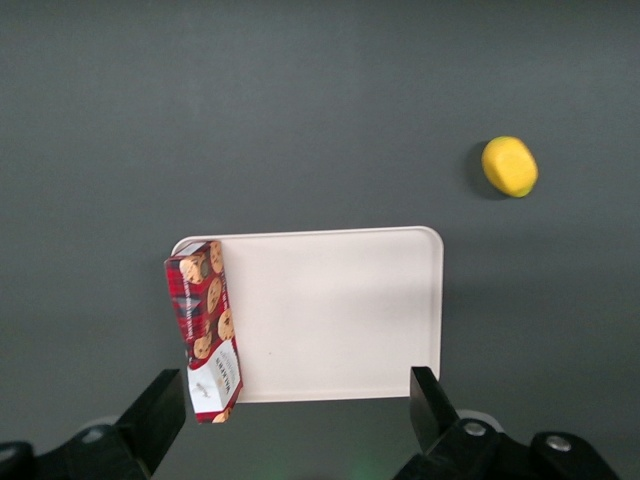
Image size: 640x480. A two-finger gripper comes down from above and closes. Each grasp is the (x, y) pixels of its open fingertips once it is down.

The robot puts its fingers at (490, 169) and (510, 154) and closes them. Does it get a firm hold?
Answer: No

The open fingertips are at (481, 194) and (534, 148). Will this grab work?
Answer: Yes

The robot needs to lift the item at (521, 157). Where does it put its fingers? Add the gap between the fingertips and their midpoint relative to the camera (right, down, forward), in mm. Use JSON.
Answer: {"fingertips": [[489, 198], [525, 137]], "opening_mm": 86, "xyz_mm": [239, -100, 501]}

